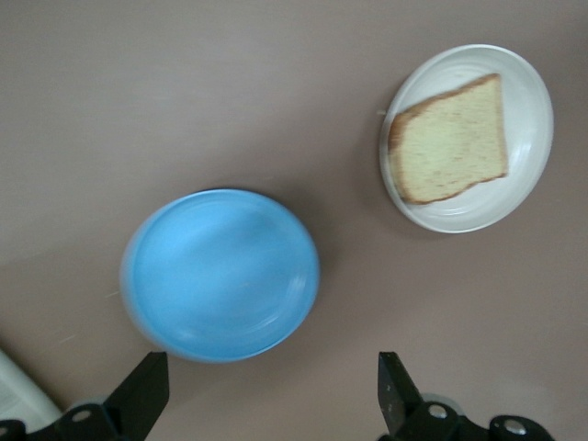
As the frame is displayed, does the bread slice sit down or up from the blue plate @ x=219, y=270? up
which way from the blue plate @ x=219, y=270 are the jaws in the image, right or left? right
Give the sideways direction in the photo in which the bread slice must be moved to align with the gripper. left
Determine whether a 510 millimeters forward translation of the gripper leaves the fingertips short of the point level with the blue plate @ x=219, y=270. no
